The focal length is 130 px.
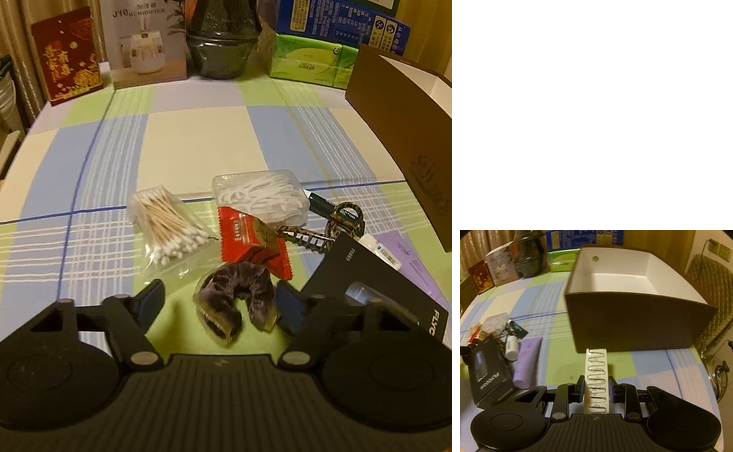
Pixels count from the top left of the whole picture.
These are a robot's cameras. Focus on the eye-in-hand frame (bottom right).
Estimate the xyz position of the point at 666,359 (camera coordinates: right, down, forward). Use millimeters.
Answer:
(131, 21, 212)

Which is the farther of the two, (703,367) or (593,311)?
(703,367)

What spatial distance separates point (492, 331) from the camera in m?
0.24

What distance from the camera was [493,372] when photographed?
14.5cm

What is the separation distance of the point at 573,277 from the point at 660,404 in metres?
0.18

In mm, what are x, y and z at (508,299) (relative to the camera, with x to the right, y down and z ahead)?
(-293, -164, 336)

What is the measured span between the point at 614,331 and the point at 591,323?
0.114 ft

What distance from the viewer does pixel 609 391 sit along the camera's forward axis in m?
0.12

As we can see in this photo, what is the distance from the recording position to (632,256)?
0.34 metres

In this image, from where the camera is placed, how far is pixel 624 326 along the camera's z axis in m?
0.17

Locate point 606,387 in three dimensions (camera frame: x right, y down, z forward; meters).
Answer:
(0.010, 0.039, 0.124)

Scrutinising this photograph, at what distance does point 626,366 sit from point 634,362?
0.055 feet

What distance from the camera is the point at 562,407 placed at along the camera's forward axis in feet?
0.21

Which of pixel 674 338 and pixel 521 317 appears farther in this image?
pixel 521 317

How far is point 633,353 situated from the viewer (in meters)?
0.22

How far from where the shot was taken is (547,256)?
41.1cm

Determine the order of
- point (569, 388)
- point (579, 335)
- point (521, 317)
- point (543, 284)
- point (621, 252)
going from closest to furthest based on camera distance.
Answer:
point (569, 388)
point (579, 335)
point (521, 317)
point (621, 252)
point (543, 284)

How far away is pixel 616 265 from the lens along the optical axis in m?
0.38

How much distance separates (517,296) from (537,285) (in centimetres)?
8.2

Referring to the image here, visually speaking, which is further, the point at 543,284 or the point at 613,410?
the point at 543,284

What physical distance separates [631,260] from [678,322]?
335 mm

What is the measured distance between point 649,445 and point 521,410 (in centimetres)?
6.4

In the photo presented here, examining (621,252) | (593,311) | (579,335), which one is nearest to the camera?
(593,311)
